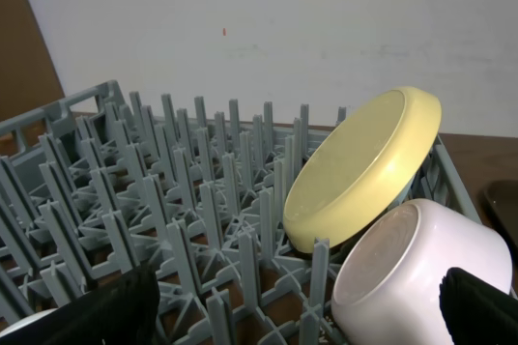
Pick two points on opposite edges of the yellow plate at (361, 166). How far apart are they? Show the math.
Real size ~ 16.1 cm
Edge pixels: (292, 241), (429, 93)
Size in pixels = sqrt((429 - 292)**2 + (241 - 93)**2) = 202 px
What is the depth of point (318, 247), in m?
0.21
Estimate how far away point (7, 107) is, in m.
0.52
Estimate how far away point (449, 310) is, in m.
0.09
